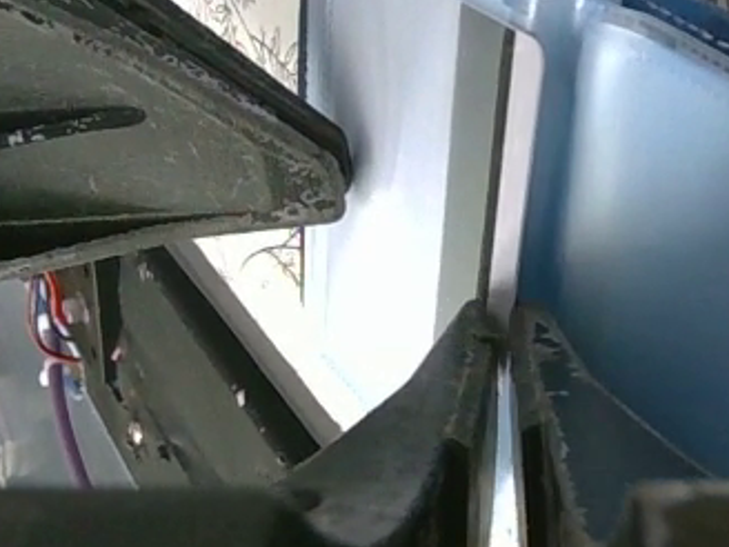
1. dist the surface at x=483, y=78 to the surface at x=165, y=178, in cm?
6 centimeters
2. dist the surface at x=7, y=261 to the surface at x=223, y=190, in cm?
4 centimeters
3. dist the surface at x=18, y=403 to the surface at x=150, y=434, in cm?
34 centimeters
4. What's the distance from my viewpoint to the surface at x=192, y=96, in cm?
15 centimeters
5. Need depth of the surface at x=165, y=178 from the camera. Answer in cm.
17 centimeters
6. The surface at x=18, y=403 and the surface at x=7, y=261: which of them is farther from the lens?
the surface at x=18, y=403
7. Distance of the surface at x=223, y=190 from the lens, in cm?
17 centimeters
